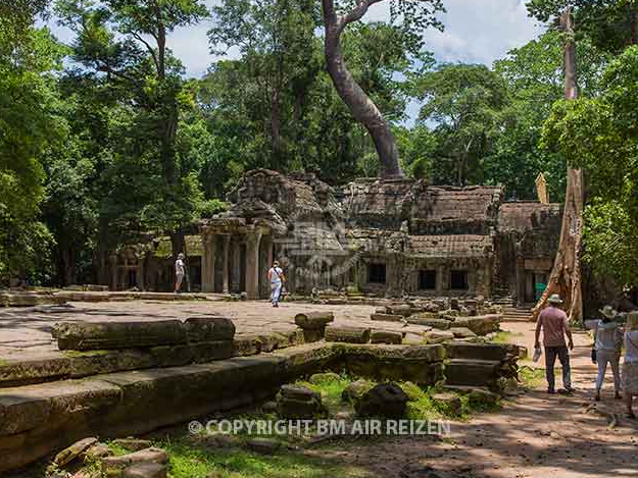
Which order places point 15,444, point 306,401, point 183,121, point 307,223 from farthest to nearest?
point 183,121, point 307,223, point 306,401, point 15,444

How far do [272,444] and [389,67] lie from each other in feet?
156

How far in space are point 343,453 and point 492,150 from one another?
4287 cm

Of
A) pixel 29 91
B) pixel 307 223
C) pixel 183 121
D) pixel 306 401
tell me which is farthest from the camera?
pixel 183 121

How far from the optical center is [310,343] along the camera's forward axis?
382 inches

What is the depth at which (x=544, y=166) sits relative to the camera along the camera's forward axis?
42.6 m

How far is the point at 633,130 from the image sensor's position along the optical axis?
421 inches

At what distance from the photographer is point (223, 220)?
92.8 ft

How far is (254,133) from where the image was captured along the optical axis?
4504 centimetres

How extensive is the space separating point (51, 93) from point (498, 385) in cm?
2670

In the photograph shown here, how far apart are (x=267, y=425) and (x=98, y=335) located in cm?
192

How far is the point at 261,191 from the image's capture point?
3085 cm

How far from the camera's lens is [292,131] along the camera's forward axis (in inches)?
1731

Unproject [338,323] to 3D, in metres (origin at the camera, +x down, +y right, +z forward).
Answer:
(1.75, 0.40, 14.01)

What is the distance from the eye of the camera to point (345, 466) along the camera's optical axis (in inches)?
230

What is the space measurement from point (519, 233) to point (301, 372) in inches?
992

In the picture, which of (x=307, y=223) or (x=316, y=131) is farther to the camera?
(x=316, y=131)

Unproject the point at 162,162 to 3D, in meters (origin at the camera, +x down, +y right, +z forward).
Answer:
(-3.61, -7.36, 32.04)

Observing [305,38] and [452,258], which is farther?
[305,38]

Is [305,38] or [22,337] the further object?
[305,38]

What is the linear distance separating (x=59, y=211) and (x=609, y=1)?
84.0 feet

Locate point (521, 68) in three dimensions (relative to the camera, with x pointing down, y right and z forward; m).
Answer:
(-12.34, 14.64, 49.19)

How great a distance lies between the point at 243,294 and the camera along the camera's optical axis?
87.6 feet
